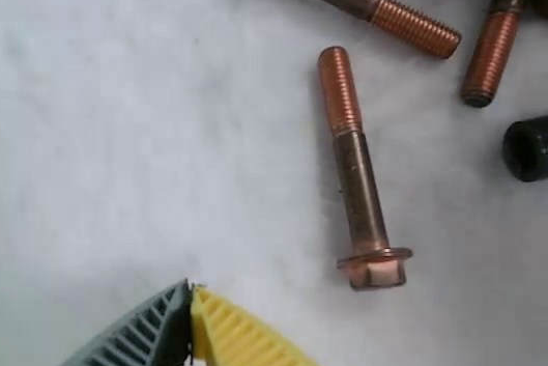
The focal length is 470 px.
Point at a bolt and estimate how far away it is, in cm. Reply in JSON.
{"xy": [496, 28], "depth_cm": 15.0}
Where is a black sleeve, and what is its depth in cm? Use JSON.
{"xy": [529, 147], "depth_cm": 14.1}
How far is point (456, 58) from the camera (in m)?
0.157
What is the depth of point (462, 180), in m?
0.150
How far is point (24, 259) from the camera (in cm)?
16.2
